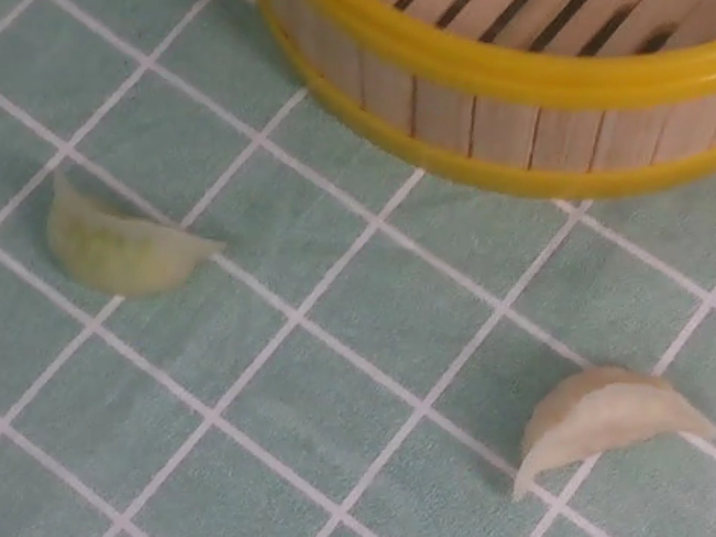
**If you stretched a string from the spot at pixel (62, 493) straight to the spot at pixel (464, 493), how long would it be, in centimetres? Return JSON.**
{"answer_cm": 12}

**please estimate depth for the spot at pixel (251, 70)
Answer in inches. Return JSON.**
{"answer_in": 18}

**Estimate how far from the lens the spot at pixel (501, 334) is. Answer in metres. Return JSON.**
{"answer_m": 0.41}

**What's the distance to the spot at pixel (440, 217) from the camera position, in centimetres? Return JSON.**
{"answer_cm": 43}

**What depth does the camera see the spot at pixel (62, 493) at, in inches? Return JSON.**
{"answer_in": 16}

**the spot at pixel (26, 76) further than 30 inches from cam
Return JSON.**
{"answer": false}

